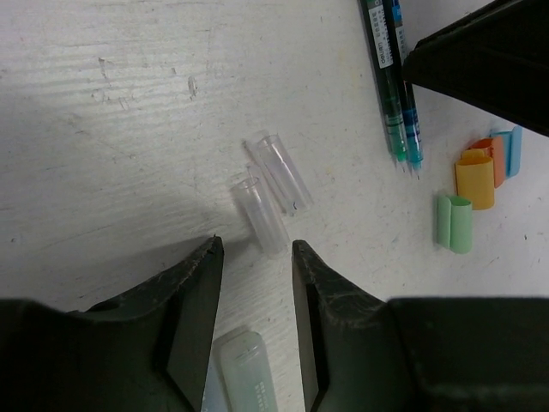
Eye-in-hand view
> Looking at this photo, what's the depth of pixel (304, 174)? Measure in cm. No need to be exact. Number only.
17
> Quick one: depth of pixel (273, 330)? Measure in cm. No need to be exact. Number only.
18
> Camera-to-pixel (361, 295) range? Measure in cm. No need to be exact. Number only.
8
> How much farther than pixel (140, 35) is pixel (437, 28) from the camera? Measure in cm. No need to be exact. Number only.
9
